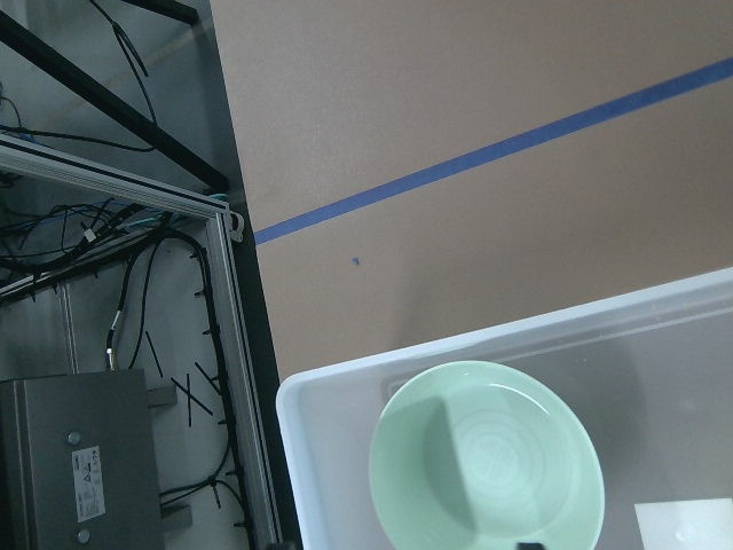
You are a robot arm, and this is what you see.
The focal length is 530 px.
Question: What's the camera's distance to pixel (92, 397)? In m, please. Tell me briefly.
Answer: Approximately 1.122 m.

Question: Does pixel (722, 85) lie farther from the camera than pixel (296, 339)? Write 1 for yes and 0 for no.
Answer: 0

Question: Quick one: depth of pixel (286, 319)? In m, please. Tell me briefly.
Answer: It's about 0.380 m away.

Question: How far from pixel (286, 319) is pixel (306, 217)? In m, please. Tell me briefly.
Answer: The distance is about 0.074 m.

